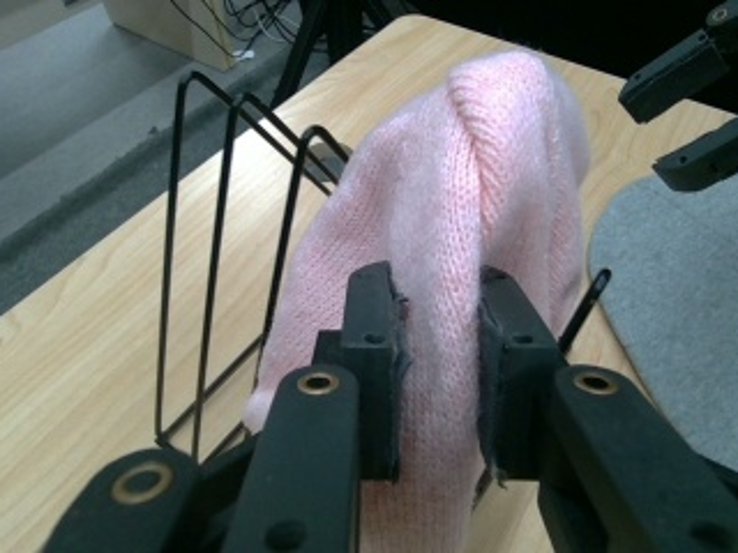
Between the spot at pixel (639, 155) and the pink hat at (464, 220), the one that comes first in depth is the pink hat at (464, 220).
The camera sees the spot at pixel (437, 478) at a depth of 8.9 cm.
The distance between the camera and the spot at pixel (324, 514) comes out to 4.9 cm.
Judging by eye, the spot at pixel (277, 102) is 134.4 cm from the camera.
